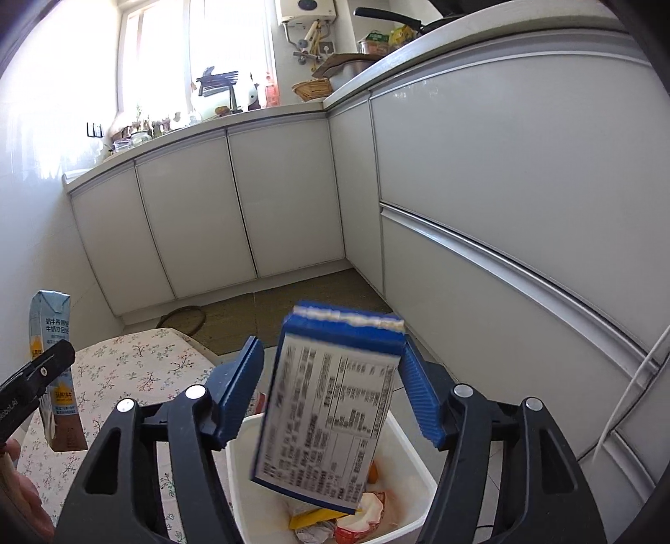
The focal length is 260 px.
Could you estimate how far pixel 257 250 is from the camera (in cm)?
103.0

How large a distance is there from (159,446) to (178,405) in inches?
13.71

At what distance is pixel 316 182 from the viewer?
38.42 inches

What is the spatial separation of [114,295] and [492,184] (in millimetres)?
1397

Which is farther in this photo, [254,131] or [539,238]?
[254,131]

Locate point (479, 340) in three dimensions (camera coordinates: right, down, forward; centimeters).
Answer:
(27.4, 11.7, 40.7)

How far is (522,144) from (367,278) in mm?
752

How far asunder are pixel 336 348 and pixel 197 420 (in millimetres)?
61

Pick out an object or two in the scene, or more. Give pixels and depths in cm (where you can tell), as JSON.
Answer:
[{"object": "brown mat", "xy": [276, 310], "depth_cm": 99.6}, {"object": "yellow scrap", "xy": [310, 519]}, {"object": "white bin", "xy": [400, 467], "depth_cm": 27.1}, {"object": "blue carton", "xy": [331, 402], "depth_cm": 9.6}]

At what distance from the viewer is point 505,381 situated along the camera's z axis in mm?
344

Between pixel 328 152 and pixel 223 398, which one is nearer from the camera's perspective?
pixel 223 398

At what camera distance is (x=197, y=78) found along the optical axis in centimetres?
86.7

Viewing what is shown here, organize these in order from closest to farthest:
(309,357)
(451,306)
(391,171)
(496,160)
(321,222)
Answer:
(309,357)
(496,160)
(451,306)
(391,171)
(321,222)

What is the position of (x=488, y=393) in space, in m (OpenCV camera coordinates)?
(0.305, 0.224, 0.393)

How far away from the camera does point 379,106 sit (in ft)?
1.704

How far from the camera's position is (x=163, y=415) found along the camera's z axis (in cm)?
6.3

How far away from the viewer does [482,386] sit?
1.346 feet

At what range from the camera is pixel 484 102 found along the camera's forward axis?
0.252 m
